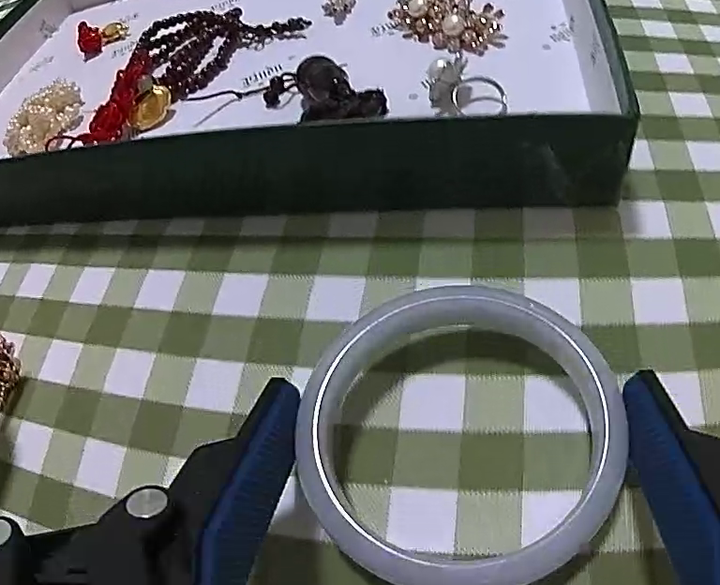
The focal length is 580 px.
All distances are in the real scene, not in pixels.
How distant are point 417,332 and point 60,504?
0.108m

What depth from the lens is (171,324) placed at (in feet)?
0.530

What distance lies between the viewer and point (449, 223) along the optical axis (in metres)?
0.162

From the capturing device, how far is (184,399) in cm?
14.6

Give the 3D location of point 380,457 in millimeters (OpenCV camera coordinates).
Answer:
(4, 38, 128)

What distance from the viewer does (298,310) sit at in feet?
0.510

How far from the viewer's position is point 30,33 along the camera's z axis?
301mm

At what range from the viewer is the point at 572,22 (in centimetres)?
20.3

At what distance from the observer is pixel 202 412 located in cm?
14.3

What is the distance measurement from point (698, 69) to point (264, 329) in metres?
0.188

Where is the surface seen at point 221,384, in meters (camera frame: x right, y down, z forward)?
(-0.037, 0.024, 0.147)

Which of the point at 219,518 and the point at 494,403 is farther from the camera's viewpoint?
the point at 494,403

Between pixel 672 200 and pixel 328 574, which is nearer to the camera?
pixel 328 574

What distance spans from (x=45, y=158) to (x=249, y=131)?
7.9 cm

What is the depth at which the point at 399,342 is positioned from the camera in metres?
0.130

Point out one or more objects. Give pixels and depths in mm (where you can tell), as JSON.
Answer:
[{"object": "pale jade bangle", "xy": [461, 447]}, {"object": "tray", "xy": [250, 171], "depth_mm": 160}]

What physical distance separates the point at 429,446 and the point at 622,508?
0.045m
